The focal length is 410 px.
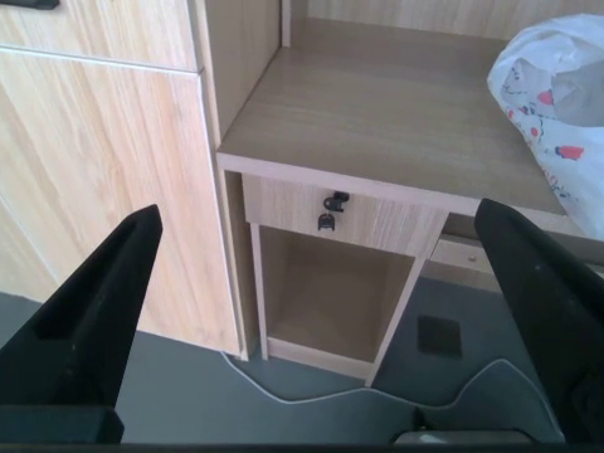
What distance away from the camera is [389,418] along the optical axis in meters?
0.986

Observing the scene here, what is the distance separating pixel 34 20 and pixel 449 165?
524 mm

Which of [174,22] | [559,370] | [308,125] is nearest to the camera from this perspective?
[559,370]

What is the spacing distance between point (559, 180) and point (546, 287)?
0.466 meters

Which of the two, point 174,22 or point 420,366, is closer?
point 174,22

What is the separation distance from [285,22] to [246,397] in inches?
32.80

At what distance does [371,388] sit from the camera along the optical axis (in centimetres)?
102.8

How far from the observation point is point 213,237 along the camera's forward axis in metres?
0.666

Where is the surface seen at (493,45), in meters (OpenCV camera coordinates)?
(0.344, -0.325, 0.762)

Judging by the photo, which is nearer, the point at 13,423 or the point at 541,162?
the point at 13,423

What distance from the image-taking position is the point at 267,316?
907mm

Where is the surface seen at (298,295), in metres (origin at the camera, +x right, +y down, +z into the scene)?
(-0.010, 0.177, 1.050)

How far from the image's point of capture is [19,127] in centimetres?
57.3

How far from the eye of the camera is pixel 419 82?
0.672m

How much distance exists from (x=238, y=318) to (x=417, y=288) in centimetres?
56.7

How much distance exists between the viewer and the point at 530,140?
1.645 feet

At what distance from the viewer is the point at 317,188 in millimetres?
554

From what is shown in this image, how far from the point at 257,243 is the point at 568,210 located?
44.1 centimetres

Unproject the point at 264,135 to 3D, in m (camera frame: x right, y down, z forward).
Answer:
(-0.052, -0.125, 0.568)

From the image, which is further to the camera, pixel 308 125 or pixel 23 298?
pixel 23 298

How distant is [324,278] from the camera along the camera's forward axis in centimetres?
108.4

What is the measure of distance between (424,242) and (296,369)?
59.9 cm

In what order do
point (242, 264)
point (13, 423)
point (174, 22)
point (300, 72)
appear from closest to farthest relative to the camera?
point (13, 423) → point (174, 22) → point (300, 72) → point (242, 264)
